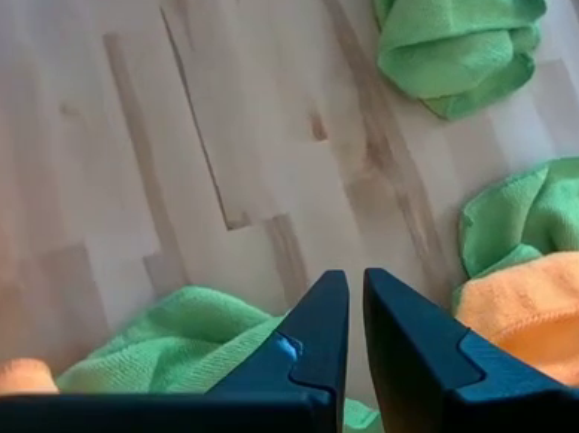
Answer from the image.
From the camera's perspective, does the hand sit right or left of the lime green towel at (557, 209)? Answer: Left.
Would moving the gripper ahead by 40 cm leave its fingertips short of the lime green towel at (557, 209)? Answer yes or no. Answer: No.
